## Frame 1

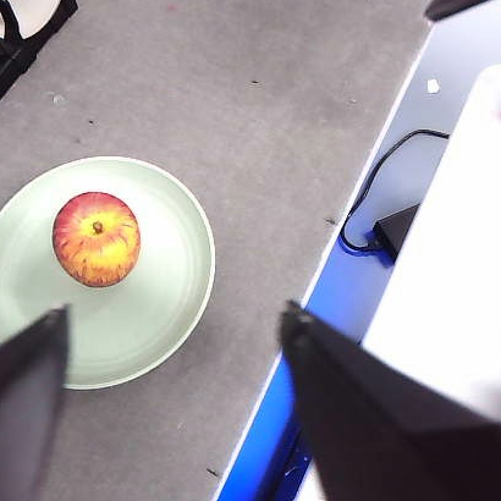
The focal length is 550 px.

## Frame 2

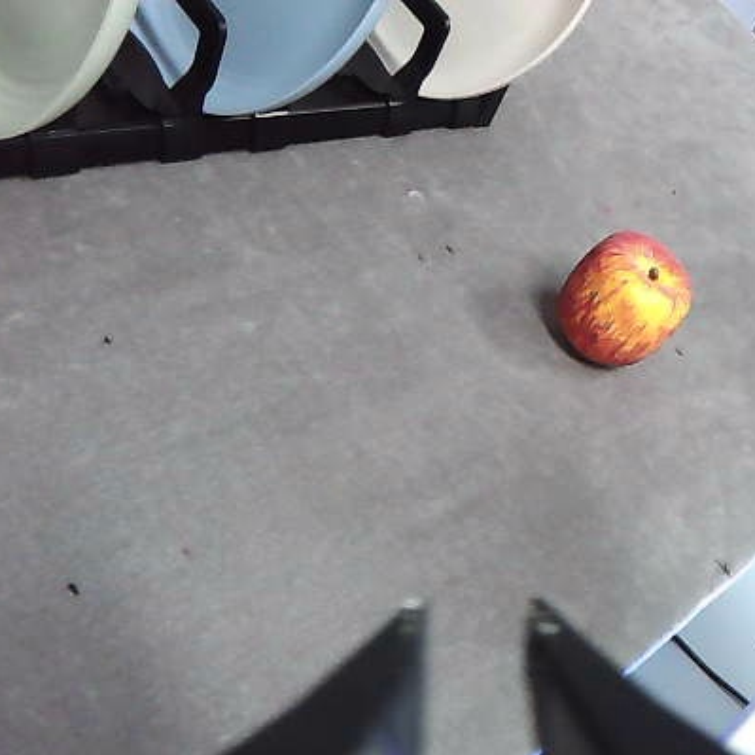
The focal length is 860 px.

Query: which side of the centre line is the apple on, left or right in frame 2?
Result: right
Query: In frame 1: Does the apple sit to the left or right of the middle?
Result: left
